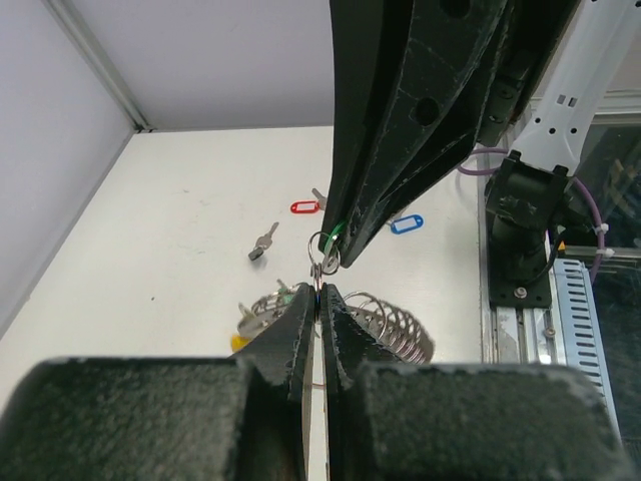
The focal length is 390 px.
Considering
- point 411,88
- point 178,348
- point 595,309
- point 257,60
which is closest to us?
point 411,88

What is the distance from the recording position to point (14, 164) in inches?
25.40

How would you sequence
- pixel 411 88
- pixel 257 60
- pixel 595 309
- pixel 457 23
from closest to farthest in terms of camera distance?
pixel 457 23, pixel 411 88, pixel 595 309, pixel 257 60

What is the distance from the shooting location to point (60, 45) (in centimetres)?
71.4

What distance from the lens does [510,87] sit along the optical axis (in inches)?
5.32

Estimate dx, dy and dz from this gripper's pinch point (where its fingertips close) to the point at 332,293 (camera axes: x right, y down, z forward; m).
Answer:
(0.004, -0.001, -0.011)

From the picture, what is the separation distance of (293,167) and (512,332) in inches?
16.90

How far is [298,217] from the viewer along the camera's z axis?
62.4 cm

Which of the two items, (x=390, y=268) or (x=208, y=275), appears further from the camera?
(x=208, y=275)

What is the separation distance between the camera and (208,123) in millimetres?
869

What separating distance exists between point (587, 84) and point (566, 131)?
4.4cm

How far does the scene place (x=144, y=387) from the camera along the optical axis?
33 millimetres

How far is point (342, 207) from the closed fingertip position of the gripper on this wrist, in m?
0.036

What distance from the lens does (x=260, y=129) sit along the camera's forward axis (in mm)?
773

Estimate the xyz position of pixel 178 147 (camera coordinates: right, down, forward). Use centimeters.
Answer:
(-28.8, -19.6, 79.3)

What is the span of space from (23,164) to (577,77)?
800 millimetres

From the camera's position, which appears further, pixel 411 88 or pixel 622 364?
pixel 622 364

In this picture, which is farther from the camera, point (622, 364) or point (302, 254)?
point (302, 254)

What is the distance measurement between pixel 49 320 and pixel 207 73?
518mm

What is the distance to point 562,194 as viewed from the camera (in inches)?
15.75

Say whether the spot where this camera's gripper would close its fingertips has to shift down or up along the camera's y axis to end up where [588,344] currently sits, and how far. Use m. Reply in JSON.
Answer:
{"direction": "down", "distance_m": 0.095}

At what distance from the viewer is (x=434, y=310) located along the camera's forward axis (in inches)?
19.51

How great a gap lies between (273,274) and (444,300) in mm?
239

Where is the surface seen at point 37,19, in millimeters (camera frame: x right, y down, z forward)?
(-489, -388, 672)

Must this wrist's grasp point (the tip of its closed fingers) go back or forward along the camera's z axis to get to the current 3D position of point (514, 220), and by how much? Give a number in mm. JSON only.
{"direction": "forward", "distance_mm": 291}

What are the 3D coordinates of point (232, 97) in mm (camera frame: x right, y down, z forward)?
(-179, -298, 796)
